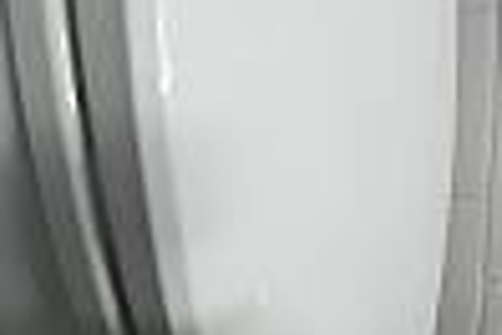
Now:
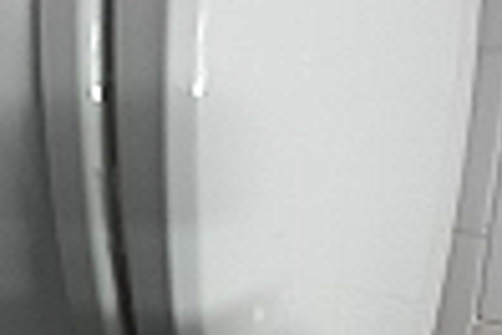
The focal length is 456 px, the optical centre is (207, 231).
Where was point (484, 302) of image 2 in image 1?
[489, 263]
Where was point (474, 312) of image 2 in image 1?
[479, 274]
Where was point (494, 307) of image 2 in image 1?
[500, 268]
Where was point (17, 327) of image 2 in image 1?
[18, 324]
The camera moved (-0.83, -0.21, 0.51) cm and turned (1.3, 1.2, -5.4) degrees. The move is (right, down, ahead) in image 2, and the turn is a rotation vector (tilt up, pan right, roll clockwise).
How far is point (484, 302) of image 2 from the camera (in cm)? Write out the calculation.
Same point in image 1: (489, 263)
Lens distortion: small
Without the rotation = (489, 263) rotated by (-1.3, -1.2, 5.4) degrees = (472, 299)
Disparity in x = 472 - 484 = -12 px
Pixels from centre = 472 - 207 = 265 px
Depth = (focal length * move right - pixels from centre * move ahead) / disparity = (456 * (-0.83) - 265 * 0.51) / (-12) = (-378.48 - 135.15) / (-12) = -513.63 / (-12) = 42.8 cm
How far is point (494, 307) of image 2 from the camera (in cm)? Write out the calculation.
Same point in image 1: (500, 268)
Lens distortion: small
Without the rotation = (500, 268) rotated by (-1.3, -1.2, 5.4) degrees = (482, 305)
Disparity in x = 482 - 494 = -12 px
Pixels from centre = 482 - 207 = 275 px
Depth = (focal length * move right - pixels from centre * move ahead) / disparity = (456 * (-0.83) - 275 * 0.51) / (-12) = (-378.48 - 140.25) / (-12) = -518.73 / (-12) = 43.2 cm
